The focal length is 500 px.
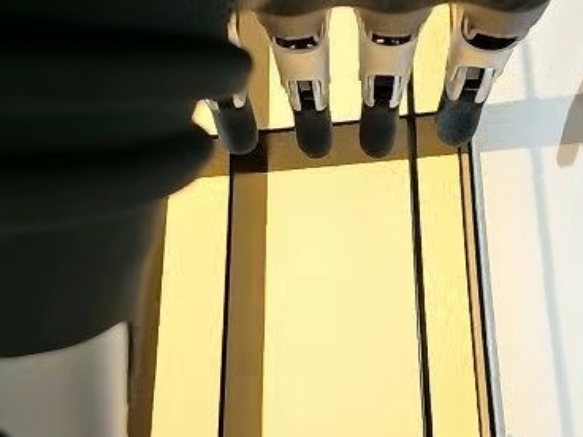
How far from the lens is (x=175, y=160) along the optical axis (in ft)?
0.206

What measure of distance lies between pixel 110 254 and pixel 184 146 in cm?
1.6

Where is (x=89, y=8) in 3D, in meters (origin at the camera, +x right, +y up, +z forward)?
(-0.019, 0.020, 0.052)

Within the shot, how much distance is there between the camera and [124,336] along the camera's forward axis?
2.79 inches

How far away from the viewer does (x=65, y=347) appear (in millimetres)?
65

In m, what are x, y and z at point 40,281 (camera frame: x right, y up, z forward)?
(-0.029, -0.007, 0.060)

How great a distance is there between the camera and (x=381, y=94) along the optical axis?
0.163 metres

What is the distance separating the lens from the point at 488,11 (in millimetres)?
107

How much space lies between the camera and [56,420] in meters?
0.069

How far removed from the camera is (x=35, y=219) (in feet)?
0.181

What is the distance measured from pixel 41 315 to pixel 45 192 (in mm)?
17

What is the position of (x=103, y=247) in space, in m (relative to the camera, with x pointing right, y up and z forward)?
(-0.023, -0.004, 0.062)

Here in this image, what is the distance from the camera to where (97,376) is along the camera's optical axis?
7.0 cm

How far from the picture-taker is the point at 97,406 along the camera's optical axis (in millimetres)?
72
